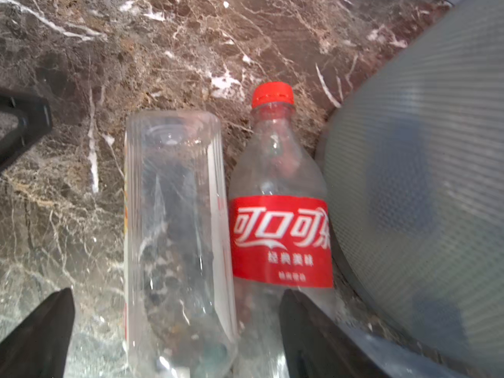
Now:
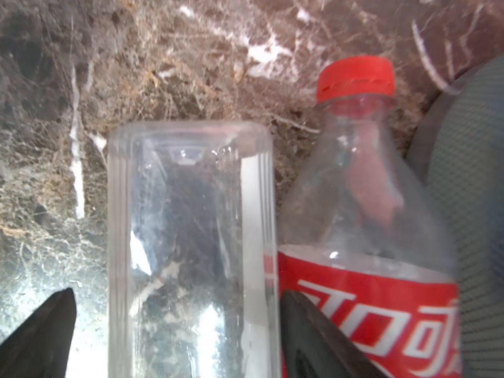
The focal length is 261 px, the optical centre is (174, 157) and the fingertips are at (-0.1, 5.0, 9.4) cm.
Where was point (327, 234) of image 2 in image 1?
[256, 182]
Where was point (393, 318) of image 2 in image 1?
[284, 216]
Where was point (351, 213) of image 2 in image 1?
[270, 169]
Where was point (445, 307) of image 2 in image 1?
[314, 211]
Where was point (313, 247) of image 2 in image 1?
[247, 190]
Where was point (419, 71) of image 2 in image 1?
[321, 95]
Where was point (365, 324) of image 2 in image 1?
[271, 222]
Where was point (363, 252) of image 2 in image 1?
[274, 188]
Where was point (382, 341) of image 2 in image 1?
[279, 230]
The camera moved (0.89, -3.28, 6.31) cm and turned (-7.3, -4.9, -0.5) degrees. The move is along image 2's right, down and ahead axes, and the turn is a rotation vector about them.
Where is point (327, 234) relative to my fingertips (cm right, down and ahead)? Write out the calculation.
Match in image 1: (256, 182)
Lens distortion: small
With the camera's turn undone = (256, 182) rotated by (7.3, 4.9, 0.5) degrees = (281, 150)
Shift in y = 150 - 234 = -84 px
Pixels from centre = 150 - 157 = -7 px
Depth = (focal length * move down - pixels from centre * move ahead) / shift = (261 * (-3.28) - (-7) * 6.31) / (-84) = (-856.08 - (-44.17)) / (-84) = -811.91 / (-84) = 9.7 cm
Right of the camera ≈ 5.7 cm
Down from the camera ≈ 2.7 cm
Offset = (right, down, depth) - fingertips = (5.7, 2.7, 9.7) - (-0.1, 5.0, 9.4) = (5.8, -2.3, 0.3) cm
Would the fingertips close on that exact spot? no
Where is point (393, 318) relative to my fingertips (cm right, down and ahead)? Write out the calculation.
Match in image 1: (284, 216)
Lens distortion: small
With the camera's turn undone = (284, 216) rotated by (7.3, 4.9, 0.5) degrees = (308, 185)
Shift in y = 185 - 318 = -133 px
Pixels from centre = 185 - 157 = 28 px
Depth = (focal length * move down - pixels from centre * move ahead) / shift = (261 * (-3.28) - 28 * 6.31) / (-133) = (-856.08 - 176.68) / (-133) = -1032.76 / (-133) = 7.8 cm
Right of the camera ≈ 6.6 cm
Down from the camera ≈ 4.5 cm
Offset = (right, down, depth) - fingertips = (6.6, 4.5, 7.8) - (-0.1, 5.0, 9.4) = (6.7, -0.5, -1.6) cm
Would the fingertips close on that exact spot? no
